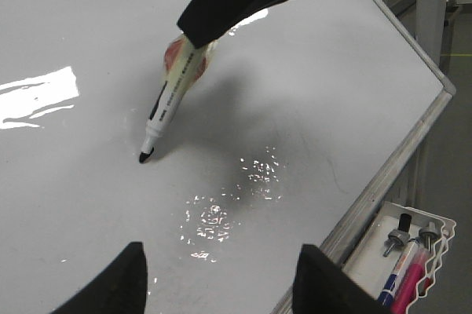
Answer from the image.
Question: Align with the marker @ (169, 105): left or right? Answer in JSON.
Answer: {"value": "left"}

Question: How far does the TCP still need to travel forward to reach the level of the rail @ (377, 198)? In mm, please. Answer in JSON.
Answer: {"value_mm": 247}

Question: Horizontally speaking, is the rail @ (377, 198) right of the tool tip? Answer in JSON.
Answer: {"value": true}

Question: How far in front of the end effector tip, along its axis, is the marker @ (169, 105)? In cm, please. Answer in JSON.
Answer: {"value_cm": 17}

